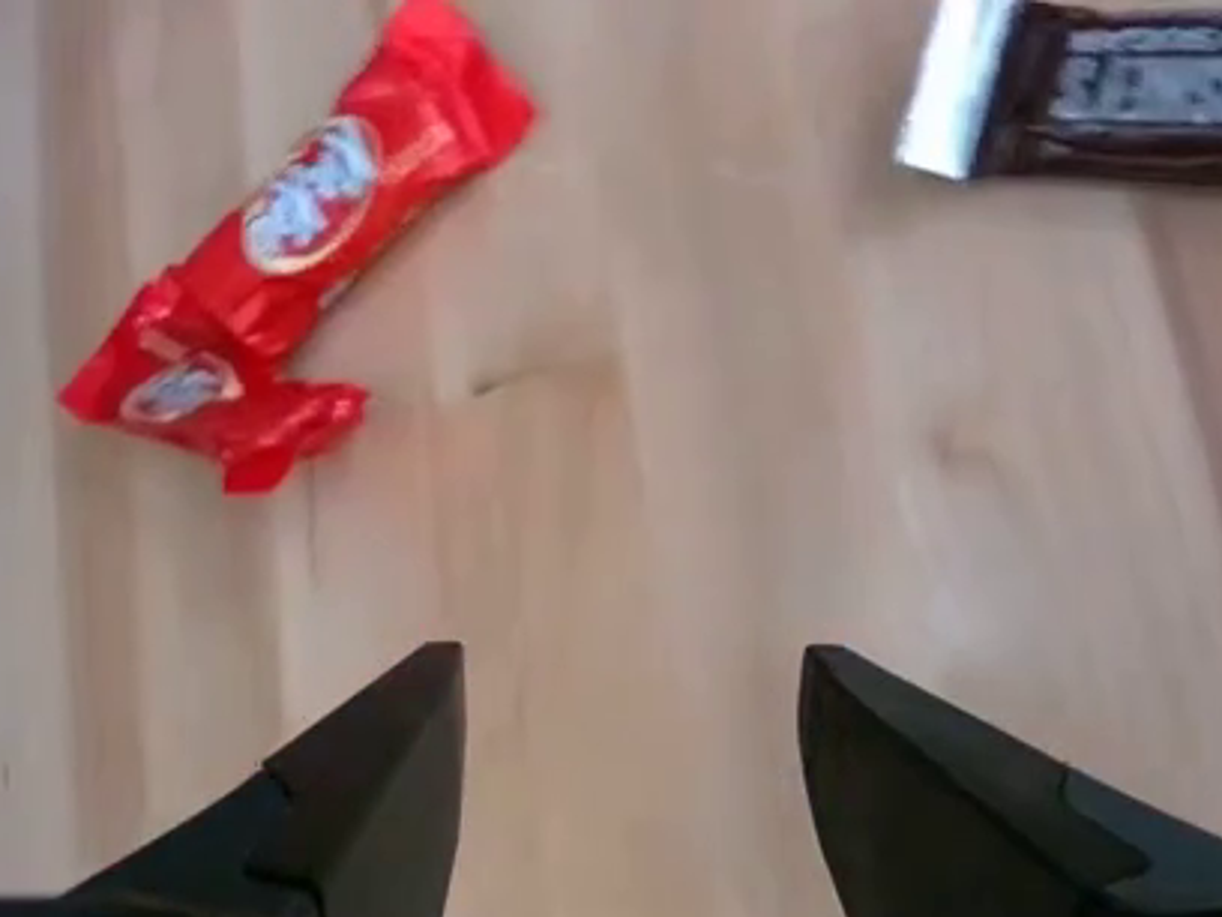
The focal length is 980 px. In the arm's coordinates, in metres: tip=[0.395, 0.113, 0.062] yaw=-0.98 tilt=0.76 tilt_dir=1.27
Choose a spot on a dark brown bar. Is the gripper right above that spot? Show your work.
Dark brown bar: pixel (1196, 73)
Spot straight below the gripper: (818, 711)
Error right in the picture ≈ 0.063 m
Error up in the picture ≈ 0.090 m
Picture right, in the arm's axes = (cos(yaw), sin(yaw)) = (cos(-0.98), sin(-0.98)) = (0.557, -0.830)
Picture up, in the arm's axes = (-sin(yaw), cos(yaw)) = (0.830, 0.557)
Move = error right · picture right + error up · picture up = 0.063 · (0.557, -0.830) + 0.090 · (0.830, 0.557) = (0.110, -0.002) m
New position = tip + move = (0.395, 0.113) + (0.110, -0.002) = (0.505, 0.111) m
Length of the move = √(0.110² + (-0.002)²) = 0.110 m
Lined up (within 0.02 m)? 0.110 ≥ 0.02, so no
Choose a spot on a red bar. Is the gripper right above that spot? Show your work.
Red bar: pixel (286, 256)
Spot straight below the gripper: (818, 711)
Error right in the picture ≈ -0.098 m
Error up in the picture ≈ 0.094 m
Picture right, in the arm's axes = (cos(yaw), sin(yaw)) = (cos(-0.98), sin(-0.98)) = (0.557, -0.830)
Picture up, in the arm's axes = (-sin(yaw), cos(yaw)) = (0.830, 0.557)
Move = error right · picture right + error up · picture up = -0.098 · (0.557, -0.830) + 0.094 · (0.830, 0.557) = (0.023, 0.134) m
New position = tip + move = (0.395, 0.113) + (0.023, 0.134) = (0.418, 0.247) m
Length of the move = √(0.023² + 0.134²) = 0.136 m
Lined up (within 0.02 m)? 0.136 ≥ 0.02, so no
